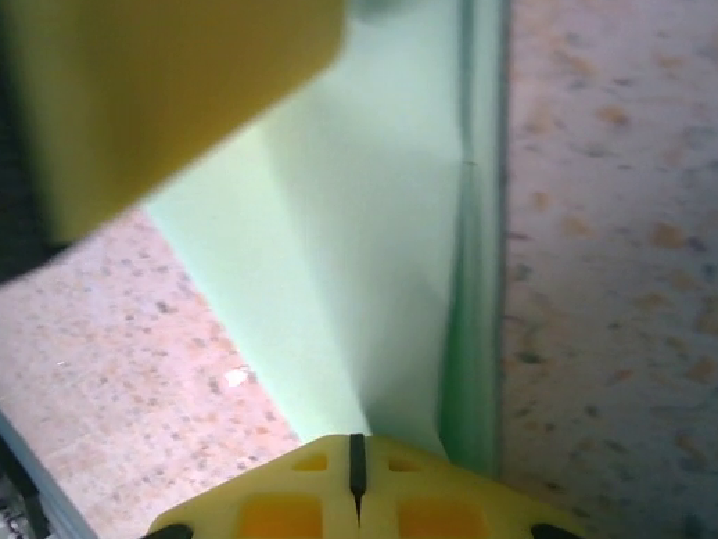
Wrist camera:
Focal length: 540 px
(1) Can you tell how far the point at (693, 481) is from the camera (centimeters)?
Solution: That's 6.1 centimeters.
(2) Tell me the distance from the viewpoint to the point at (351, 366). Give it in centimeters.
Solution: Roughly 9.3 centimeters from the viewpoint.
(3) Where along the depth axis is the point at (93, 534), counting from the camera (centimeters)?
Solution: It's 28.9 centimeters away.
(4) Who's closer to the camera, the point at (172, 452) or the point at (406, 263)?
Solution: Should be the point at (406, 263).
(5) please estimate depth for the point at (603, 473)
Give it in centimeters.
Solution: 6.9 centimeters, roughly.
(6) So how far away from us is the point at (512, 258) in this picture (centimeters)?
Solution: About 6.7 centimeters from the camera.
